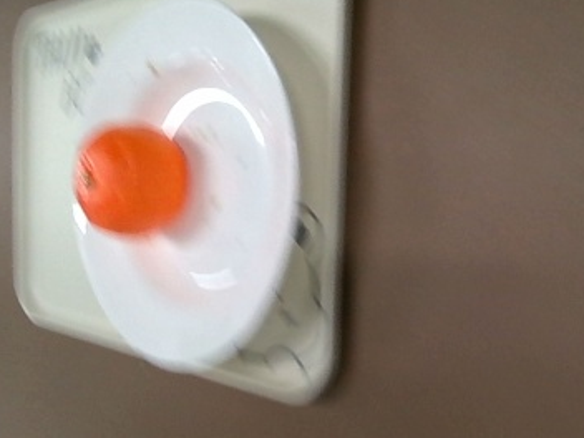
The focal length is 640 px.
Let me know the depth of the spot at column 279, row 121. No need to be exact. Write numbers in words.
Three hundred eighty-two millimetres.
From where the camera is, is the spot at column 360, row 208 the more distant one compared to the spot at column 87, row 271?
No.
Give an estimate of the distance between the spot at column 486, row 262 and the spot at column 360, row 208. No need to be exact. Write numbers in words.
Eighty-one millimetres.
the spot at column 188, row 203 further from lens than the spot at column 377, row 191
Yes.
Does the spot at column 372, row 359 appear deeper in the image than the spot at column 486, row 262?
Yes.
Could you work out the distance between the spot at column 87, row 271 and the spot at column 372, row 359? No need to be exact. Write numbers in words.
Two hundred seventy-nine millimetres.
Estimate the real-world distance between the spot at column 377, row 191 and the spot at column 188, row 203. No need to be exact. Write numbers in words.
One hundred fifty-nine millimetres.
